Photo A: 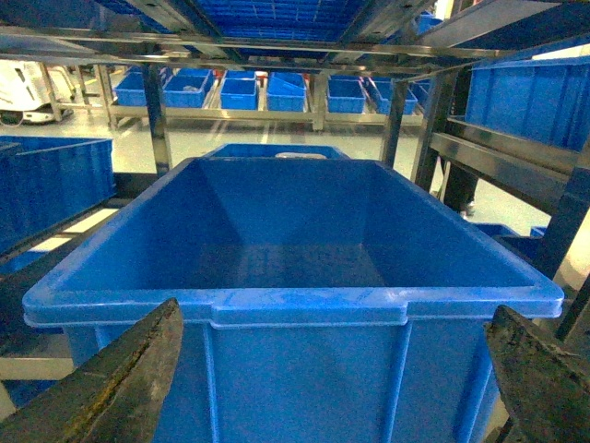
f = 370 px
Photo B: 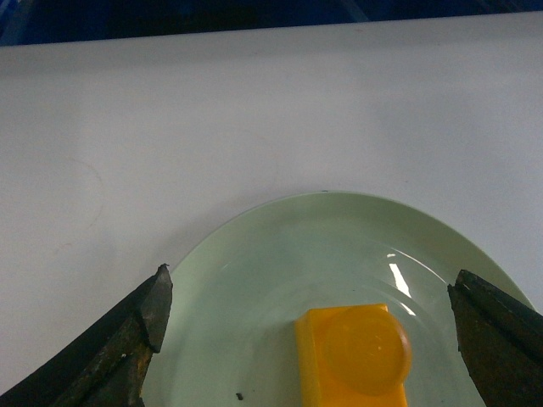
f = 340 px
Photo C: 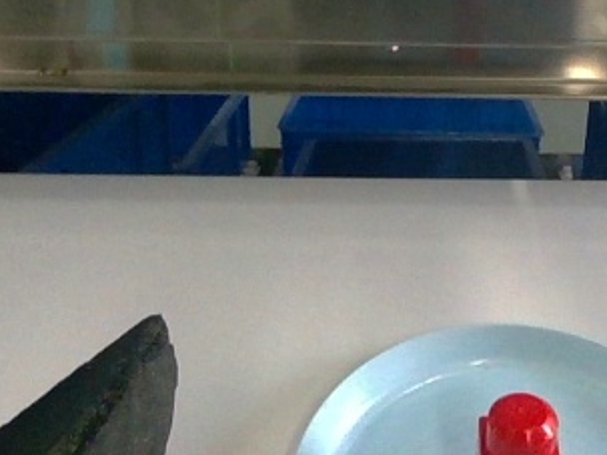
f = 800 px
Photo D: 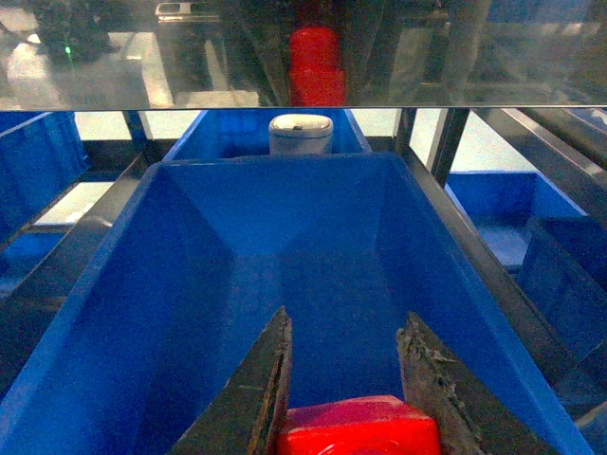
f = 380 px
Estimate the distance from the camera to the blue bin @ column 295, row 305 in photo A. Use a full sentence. Seen from the camera, the blue bin @ column 295, row 305 in photo A lies at a depth of 22.2 cm.
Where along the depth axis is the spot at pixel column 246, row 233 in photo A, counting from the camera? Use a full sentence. Looking through the camera, the spot at pixel column 246, row 233 in photo A is about 71.3 cm away.
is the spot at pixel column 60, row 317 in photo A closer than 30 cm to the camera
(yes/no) yes
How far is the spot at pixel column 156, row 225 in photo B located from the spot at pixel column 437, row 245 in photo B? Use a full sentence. distance from the spot at pixel column 156, row 225 in photo B to the spot at pixel column 437, row 245 in photo B is roughly 14.6 cm
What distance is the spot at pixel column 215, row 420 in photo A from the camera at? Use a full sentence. The photo places the spot at pixel column 215, row 420 in photo A at a depth of 26.0 cm.
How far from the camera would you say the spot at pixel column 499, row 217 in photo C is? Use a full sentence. The spot at pixel column 499, row 217 in photo C has a depth from the camera of 49.9 cm.
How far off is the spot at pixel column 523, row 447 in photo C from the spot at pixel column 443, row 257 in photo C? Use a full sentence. As the crow flies, the spot at pixel column 443, row 257 in photo C to the spot at pixel column 523, row 447 in photo C is 19.6 cm.
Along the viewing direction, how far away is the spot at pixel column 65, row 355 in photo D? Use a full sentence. The estimated depth of the spot at pixel column 65, row 355 in photo D from the camera is 28.5 cm.
